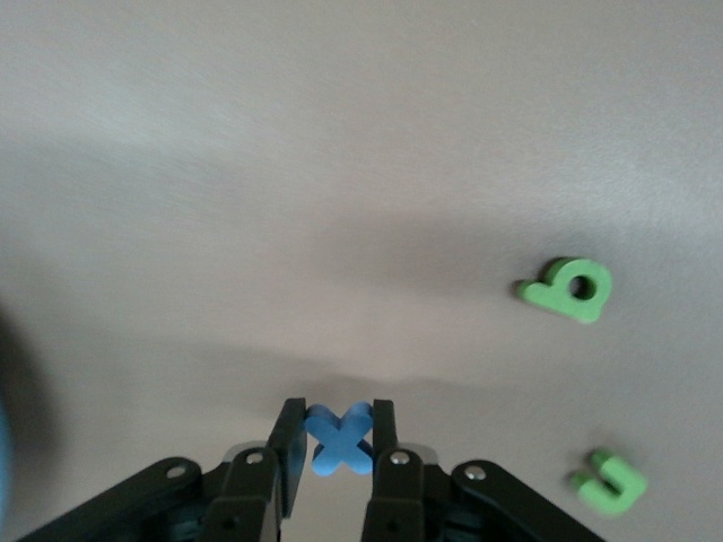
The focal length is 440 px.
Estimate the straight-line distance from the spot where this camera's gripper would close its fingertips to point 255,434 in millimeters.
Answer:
51

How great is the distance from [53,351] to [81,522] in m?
0.126

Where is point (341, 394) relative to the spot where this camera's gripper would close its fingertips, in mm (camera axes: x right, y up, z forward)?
(0, 10, 28)

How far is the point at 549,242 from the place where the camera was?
0.587 ft

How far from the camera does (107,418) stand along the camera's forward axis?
7.68 inches

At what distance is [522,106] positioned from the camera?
170 millimetres

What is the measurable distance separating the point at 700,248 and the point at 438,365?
0.118 meters

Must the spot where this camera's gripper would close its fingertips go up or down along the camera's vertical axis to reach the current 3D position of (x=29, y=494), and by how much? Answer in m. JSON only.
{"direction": "down", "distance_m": 0.039}

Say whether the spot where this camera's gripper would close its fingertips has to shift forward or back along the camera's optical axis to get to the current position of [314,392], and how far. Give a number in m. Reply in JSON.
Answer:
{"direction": "forward", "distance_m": 0.028}

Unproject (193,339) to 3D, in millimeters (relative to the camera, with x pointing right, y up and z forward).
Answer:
(-74, -27, 188)

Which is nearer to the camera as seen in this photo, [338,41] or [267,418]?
[338,41]

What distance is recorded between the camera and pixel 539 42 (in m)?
0.165

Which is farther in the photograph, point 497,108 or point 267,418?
point 267,418

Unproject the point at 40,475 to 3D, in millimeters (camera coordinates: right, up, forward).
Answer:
(-150, -92, 200)

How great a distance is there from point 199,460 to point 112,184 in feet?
0.414

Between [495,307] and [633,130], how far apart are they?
0.088m

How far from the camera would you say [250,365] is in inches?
7.49

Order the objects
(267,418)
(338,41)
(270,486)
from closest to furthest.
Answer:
(270,486)
(338,41)
(267,418)

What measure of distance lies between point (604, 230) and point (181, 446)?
20.6 centimetres

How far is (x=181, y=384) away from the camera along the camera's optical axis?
7.56 inches

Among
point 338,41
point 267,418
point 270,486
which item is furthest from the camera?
point 267,418

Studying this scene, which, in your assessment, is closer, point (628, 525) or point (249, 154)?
point (249, 154)

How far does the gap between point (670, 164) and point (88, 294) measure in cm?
24.5

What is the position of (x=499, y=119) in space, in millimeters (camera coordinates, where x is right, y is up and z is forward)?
(53, 61, 171)

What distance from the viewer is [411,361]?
18.9 cm

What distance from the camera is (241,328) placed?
0.187m

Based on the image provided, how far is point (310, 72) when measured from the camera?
16.8 cm
